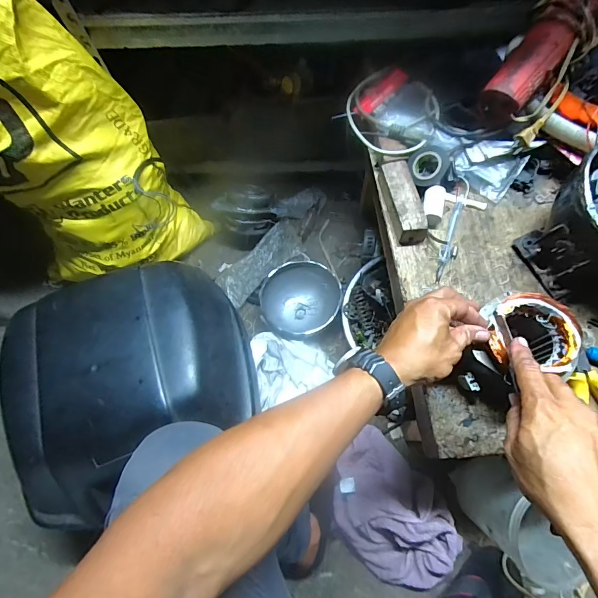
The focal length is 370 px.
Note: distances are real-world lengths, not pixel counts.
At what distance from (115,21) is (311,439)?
0.752 metres

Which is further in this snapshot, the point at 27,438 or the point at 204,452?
the point at 27,438

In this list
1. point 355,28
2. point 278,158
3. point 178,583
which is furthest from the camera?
point 278,158

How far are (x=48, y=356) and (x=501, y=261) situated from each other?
2.206ft

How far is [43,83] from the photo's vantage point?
1.783 feet

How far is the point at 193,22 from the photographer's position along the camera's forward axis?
2.069 feet

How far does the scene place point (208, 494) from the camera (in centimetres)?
25.2

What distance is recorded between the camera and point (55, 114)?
0.577 metres

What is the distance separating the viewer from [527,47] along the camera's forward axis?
0.502 metres

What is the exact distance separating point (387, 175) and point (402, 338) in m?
0.293

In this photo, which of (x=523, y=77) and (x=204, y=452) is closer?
(x=204, y=452)

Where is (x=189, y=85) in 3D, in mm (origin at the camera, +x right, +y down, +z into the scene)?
(-260, -508, 880)

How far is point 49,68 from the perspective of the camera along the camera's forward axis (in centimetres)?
54.6

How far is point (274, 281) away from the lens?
0.822 metres

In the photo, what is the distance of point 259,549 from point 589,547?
225 mm

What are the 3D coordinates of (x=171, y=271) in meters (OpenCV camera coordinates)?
(-0.208, -0.045, 0.601)

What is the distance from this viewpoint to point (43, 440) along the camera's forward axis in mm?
492

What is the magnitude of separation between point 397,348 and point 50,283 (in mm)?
889

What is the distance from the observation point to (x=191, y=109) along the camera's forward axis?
35.69 inches

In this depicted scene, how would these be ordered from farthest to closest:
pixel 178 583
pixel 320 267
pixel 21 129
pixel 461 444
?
pixel 320 267 > pixel 21 129 > pixel 461 444 > pixel 178 583

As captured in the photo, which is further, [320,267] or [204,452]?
[320,267]

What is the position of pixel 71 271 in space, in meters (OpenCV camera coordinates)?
(-0.516, -0.062, 0.838)

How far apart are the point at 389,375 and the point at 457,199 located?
0.358 m
